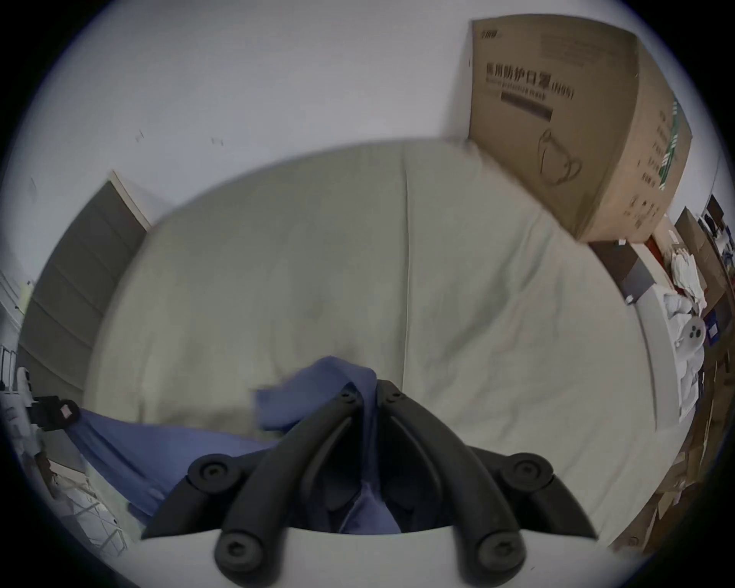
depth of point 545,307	26 cm
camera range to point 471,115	56 cm
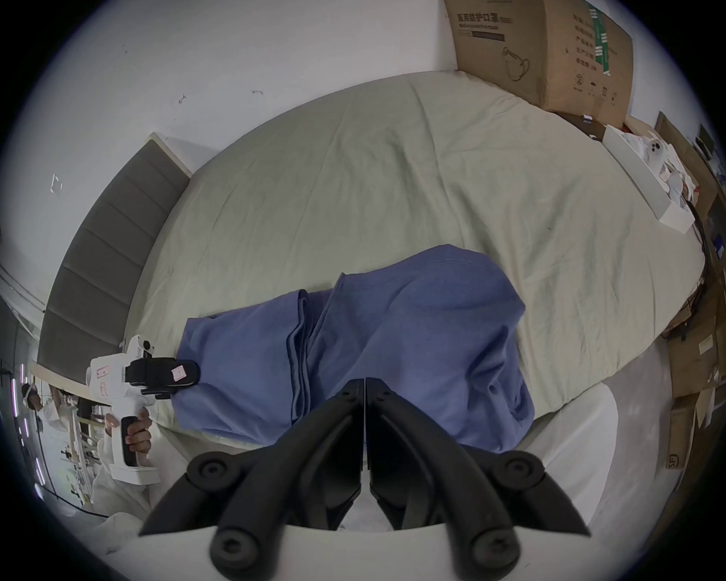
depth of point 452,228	23 cm
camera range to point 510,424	12 cm
